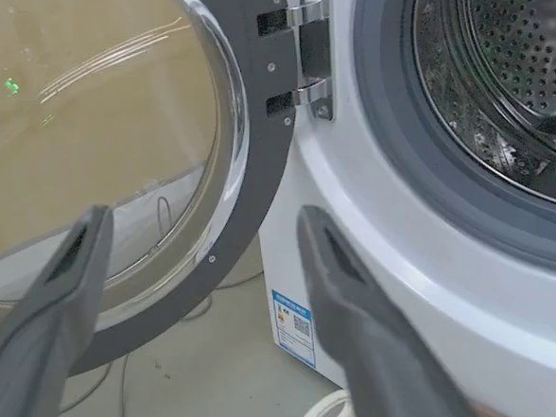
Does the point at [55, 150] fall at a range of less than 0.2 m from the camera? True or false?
false

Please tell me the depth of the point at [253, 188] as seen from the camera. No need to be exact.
It's about 45 cm away.

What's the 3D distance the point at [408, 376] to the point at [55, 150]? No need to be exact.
approx 32 cm

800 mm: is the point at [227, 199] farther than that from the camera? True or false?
false

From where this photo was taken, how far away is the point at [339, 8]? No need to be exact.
43 cm from the camera.

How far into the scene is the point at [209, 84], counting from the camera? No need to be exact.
It's 38 cm away.

